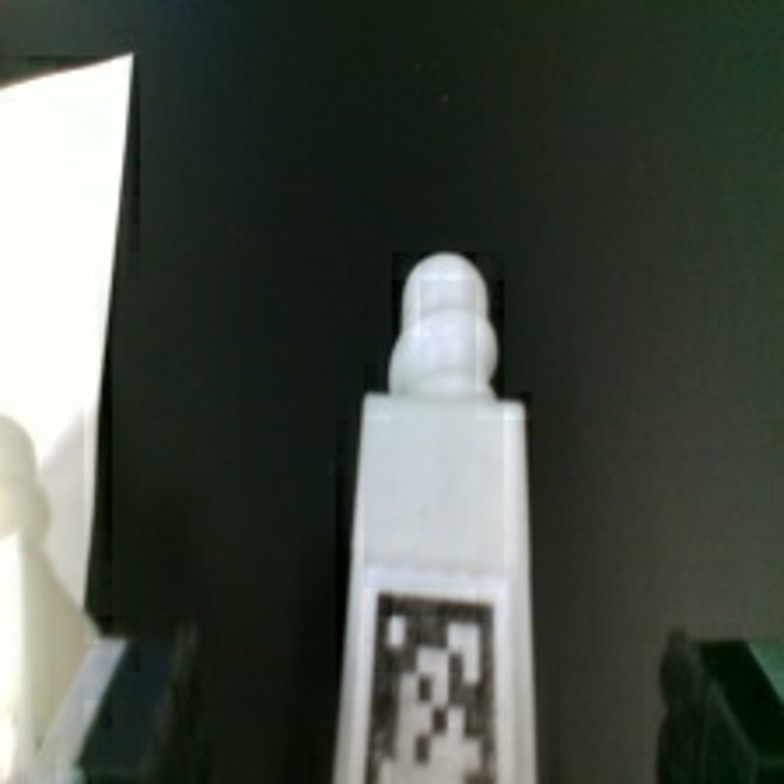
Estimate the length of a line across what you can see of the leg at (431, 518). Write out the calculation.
Actual size ~ 2.9 cm
Opposite edges: (355, 518), (526, 518)
Size in pixels = 526 - 355 = 171 px
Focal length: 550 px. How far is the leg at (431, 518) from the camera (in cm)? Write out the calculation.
Depth = focal length * actual size / size in pixels = 550 * 2.9 / 171 = 9.3 cm
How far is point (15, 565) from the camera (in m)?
0.094
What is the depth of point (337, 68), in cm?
18.4
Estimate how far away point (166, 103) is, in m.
0.181
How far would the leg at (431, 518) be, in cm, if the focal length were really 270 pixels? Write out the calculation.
Depth = focal length * actual size / size in pixels = 270 * 2.9 / 171 = 4.6 cm
